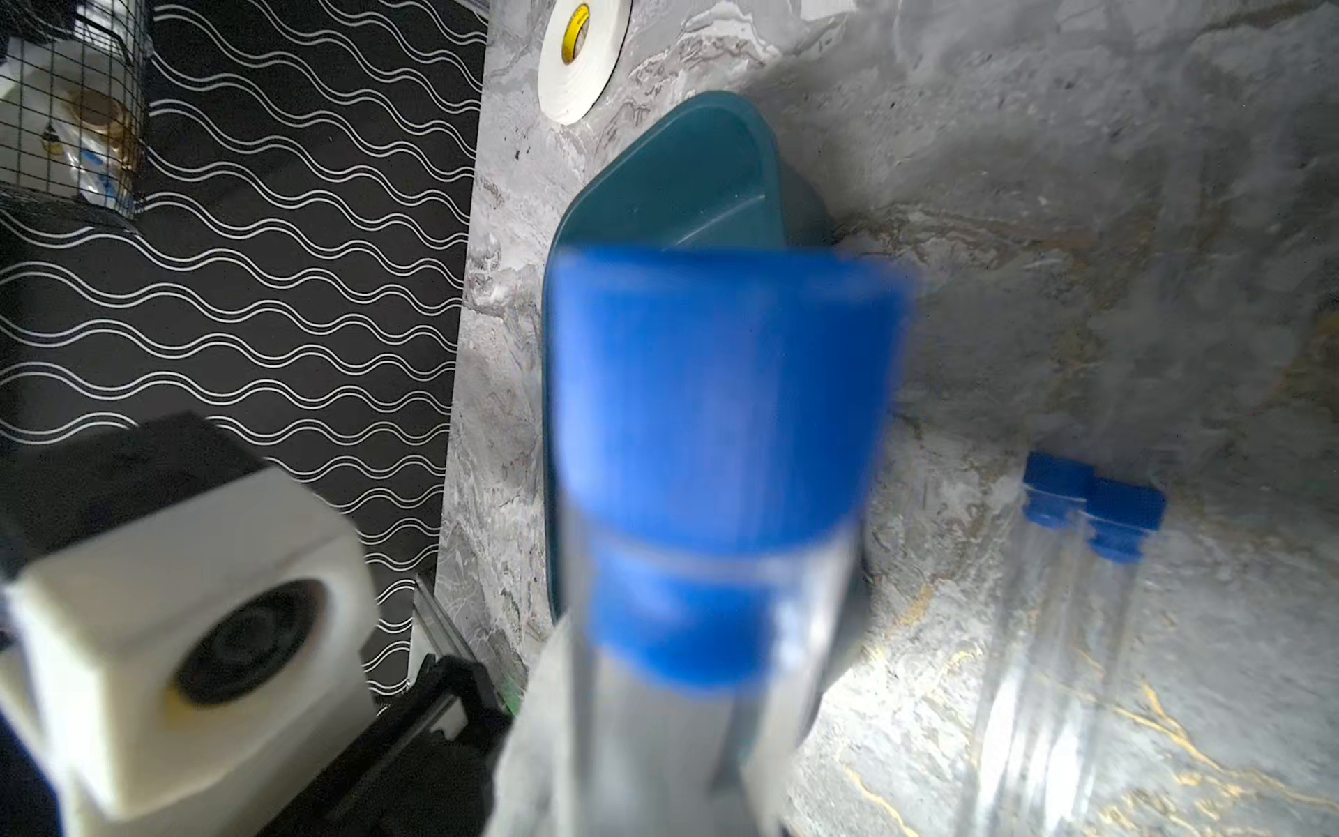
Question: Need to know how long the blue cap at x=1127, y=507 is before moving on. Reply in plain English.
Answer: 0.021 m or so.

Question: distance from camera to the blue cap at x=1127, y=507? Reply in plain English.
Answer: I'd say 0.131 m.

